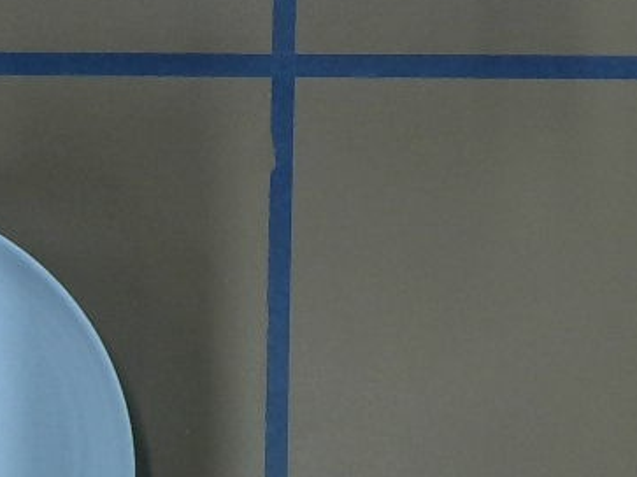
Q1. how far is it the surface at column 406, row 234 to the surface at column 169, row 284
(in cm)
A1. 10.6 centimetres

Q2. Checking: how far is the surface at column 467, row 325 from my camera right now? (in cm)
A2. 35.6 centimetres

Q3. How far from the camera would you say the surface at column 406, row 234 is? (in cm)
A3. 35.4 centimetres

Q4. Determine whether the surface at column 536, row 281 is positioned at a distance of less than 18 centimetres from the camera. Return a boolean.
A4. False

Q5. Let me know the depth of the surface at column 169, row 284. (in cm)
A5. 35.7 centimetres

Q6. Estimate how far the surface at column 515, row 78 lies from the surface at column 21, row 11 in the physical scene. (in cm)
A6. 21.7 centimetres

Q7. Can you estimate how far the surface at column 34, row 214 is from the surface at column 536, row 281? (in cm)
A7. 22.2 centimetres

